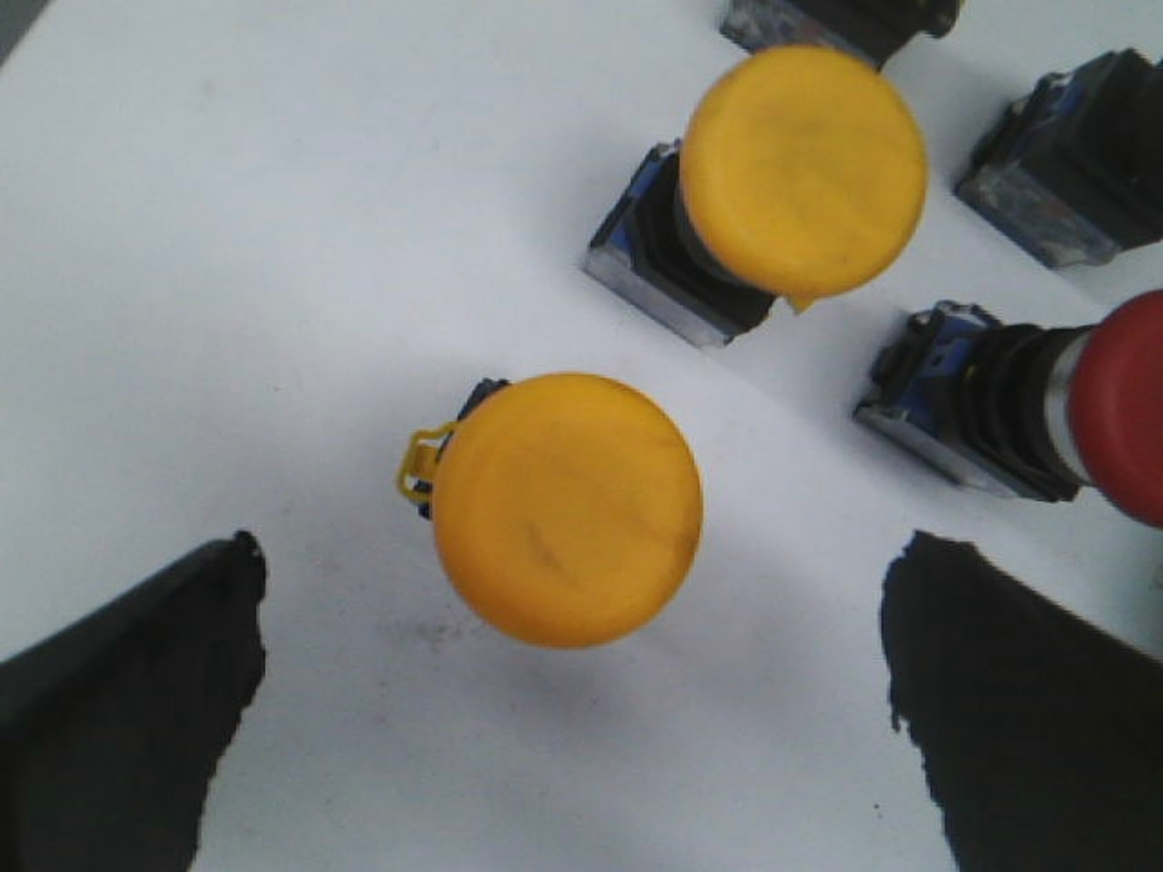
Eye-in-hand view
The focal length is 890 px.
Operator: Which word wrongly describes where the yellow button at 567,495 is relative to the yellow cap at 802,158, right or left?
Robot: Right.
Operator: Tap the yellow button at 567,495 on its left side, camera view. Does the yellow button at 567,495 end up closer or farther, relative to the yellow cap at 802,158?
Robot: Closer.
